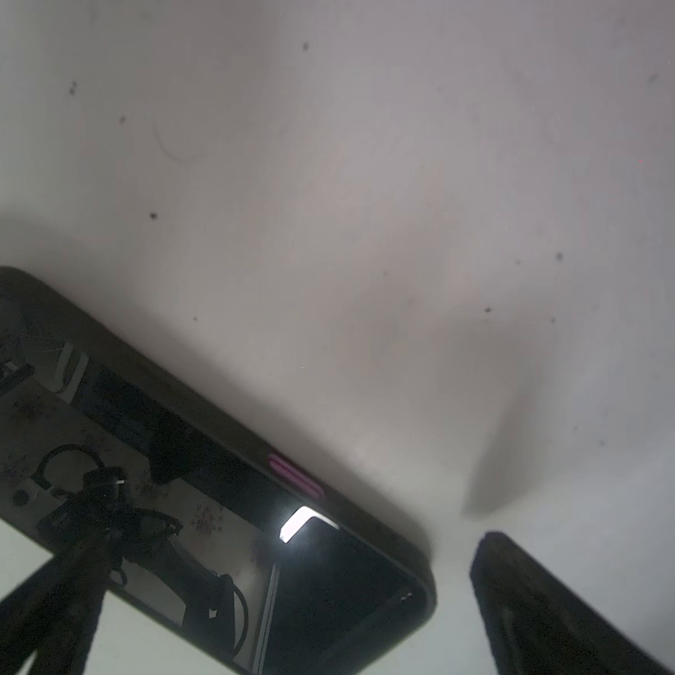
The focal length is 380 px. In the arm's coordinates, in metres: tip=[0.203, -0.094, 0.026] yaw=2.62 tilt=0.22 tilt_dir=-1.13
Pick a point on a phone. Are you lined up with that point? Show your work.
Phone: pixel (293, 587)
Going straight down, the gripper lands at: (291, 514)
Offset right in the image: about 0.001 m
Offset up in the image: about -0.026 m
Image right, in the arm's axes = (cos(yaw), sin(yaw)) = (cos(2.62), sin(2.62)) = (-0.867, 0.498)
Image up, in the arm's axes = (-sin(yaw), cos(yaw)) = (-0.498, -0.867)
Move = offset right * image right + offset up * image up = 0.001 * (-0.867, 0.498) + (-0.026) * (-0.498, -0.867) = (0.012, 0.023) m
New position = tip + move = (0.203, -0.094) + (0.012, 0.023) = (0.215, -0.071) m
Length of the move = sqrt(0.012^2 + 0.023^2) = 0.026 m
Lined up (within 0.02 m)? 0.026 >= 0.02, so no
